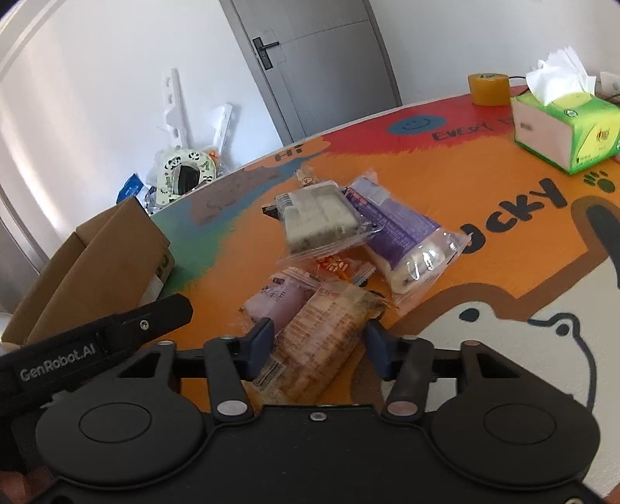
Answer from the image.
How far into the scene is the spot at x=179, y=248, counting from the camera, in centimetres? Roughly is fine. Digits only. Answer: 35
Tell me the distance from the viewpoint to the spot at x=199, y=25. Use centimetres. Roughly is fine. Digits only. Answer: 123
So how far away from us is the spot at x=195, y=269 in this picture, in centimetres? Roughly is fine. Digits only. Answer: 29
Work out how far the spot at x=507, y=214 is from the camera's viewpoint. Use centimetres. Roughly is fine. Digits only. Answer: 19
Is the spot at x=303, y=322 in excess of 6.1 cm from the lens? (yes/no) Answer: Yes.
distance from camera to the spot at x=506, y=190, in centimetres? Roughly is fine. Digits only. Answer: 22
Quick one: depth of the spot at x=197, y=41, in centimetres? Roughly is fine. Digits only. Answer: 130
